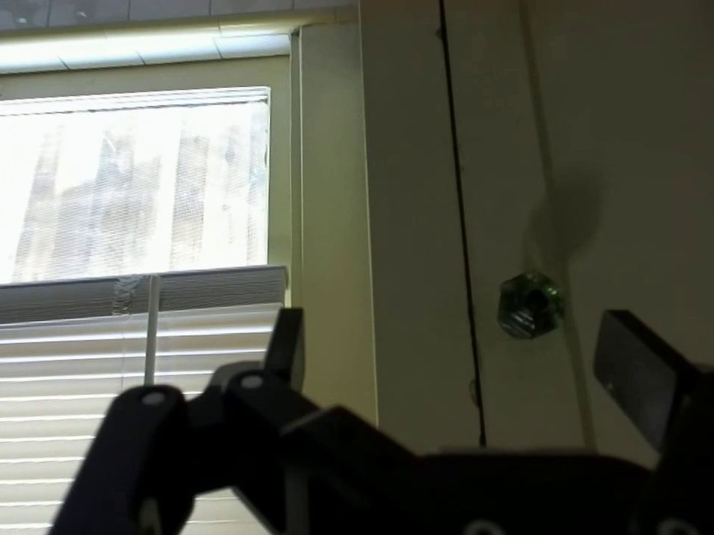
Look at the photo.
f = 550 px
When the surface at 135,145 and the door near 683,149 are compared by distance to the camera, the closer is the door near 683,149.
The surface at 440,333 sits 251 mm from the camera.
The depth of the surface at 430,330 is 251 mm.
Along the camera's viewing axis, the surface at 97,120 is 744 mm out.
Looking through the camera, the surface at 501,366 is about 248 mm away.
